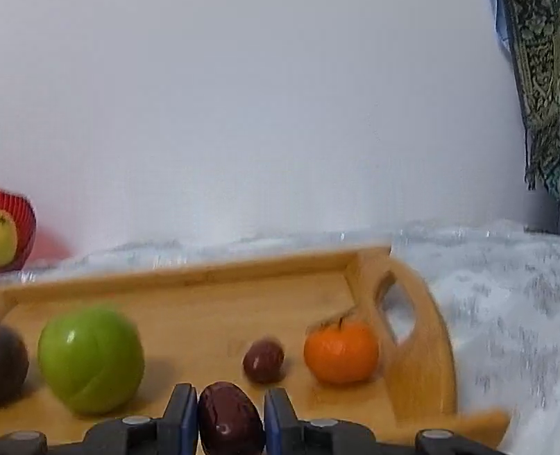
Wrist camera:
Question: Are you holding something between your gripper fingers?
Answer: Yes, I have a dark-red item between my fingers.

Question: How much distance separates the camera from pixel (402, 319) (cm)?
Answer: 32.8 centimeters.

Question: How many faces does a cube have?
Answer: Six faces

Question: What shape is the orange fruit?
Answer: Round, slightly flattened

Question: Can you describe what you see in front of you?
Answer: A wooden tray with several pieces of fruit sits on a pale patterned surface against a plain wall, with my gripper in the foreground.

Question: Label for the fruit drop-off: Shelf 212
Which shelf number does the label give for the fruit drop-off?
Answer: Shelf 212

Question: How far from pixel (307, 155) is the wooden tray near (167, 286) (cm)?
Answer: 35.7 centimeters.

Question: Based on this photo, what's the distance between pixel (192, 236) and the green apple near (91, 359) (cm)?
Answer: 51.7 centimeters.

